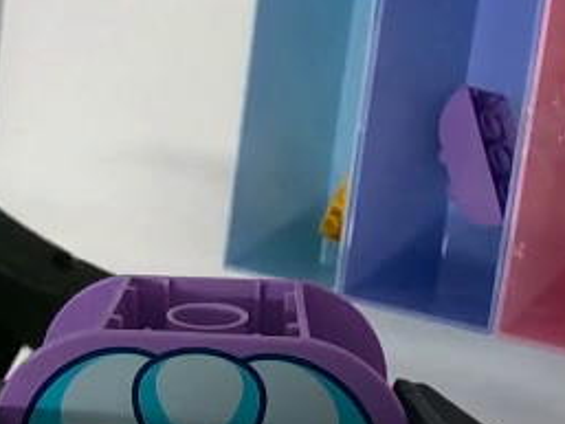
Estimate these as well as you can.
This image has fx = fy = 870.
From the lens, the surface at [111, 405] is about 12.1 cm away.
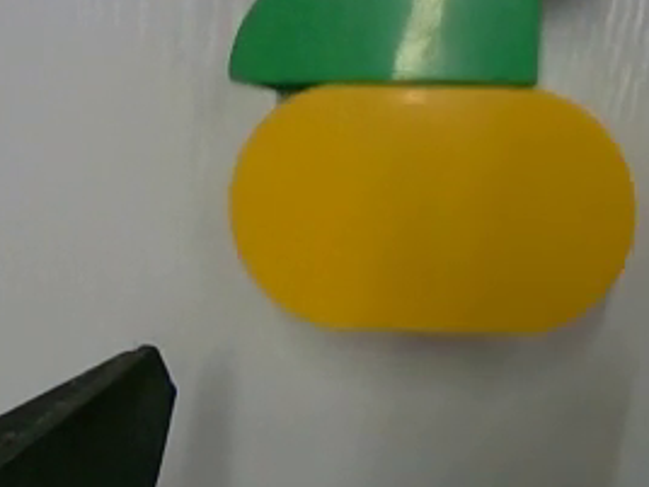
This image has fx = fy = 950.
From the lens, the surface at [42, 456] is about 11.5 cm away.
